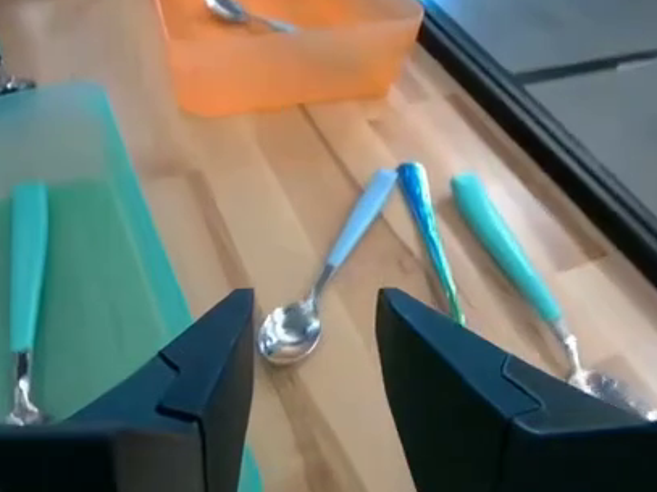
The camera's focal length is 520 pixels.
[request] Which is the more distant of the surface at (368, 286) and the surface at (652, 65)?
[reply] the surface at (652, 65)
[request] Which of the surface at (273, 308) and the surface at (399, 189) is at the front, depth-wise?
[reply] the surface at (273, 308)
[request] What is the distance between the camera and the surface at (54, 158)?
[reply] about 12.2 in
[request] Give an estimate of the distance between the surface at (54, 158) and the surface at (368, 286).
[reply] about 8.1 in
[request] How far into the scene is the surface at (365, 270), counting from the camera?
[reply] about 12.4 in
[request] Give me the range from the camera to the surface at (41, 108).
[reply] about 11.2 in
